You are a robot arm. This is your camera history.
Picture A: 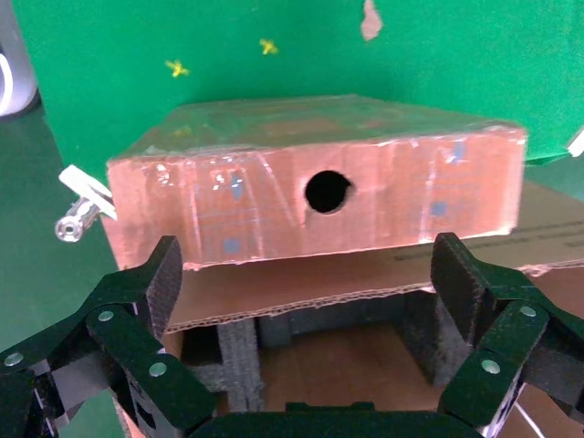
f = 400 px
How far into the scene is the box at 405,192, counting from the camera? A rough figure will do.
Approximately 18 centimetres.

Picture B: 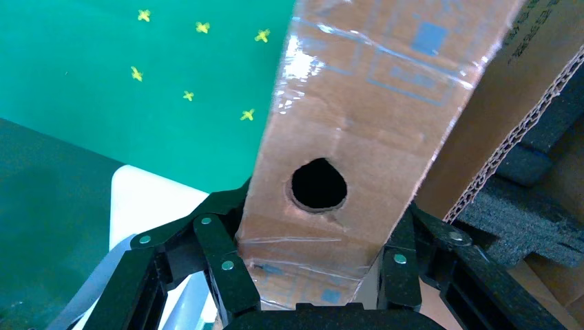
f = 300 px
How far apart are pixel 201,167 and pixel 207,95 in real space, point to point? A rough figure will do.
I'd say 9 centimetres.

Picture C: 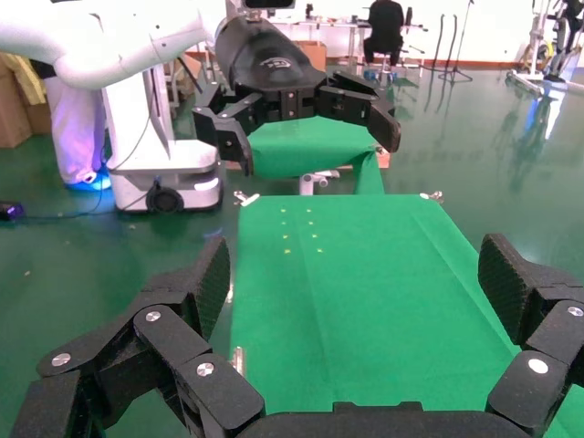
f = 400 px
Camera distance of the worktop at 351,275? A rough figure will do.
84 centimetres.

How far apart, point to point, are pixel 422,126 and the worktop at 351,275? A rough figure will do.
I get 286 centimetres.

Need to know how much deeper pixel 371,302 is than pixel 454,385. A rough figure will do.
by 17 centimetres

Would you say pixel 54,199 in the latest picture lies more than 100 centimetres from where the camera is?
Yes

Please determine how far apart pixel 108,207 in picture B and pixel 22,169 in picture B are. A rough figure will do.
Best guess: 13 centimetres.

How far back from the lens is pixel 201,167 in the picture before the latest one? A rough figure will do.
Roughly 37 centimetres from the viewpoint.

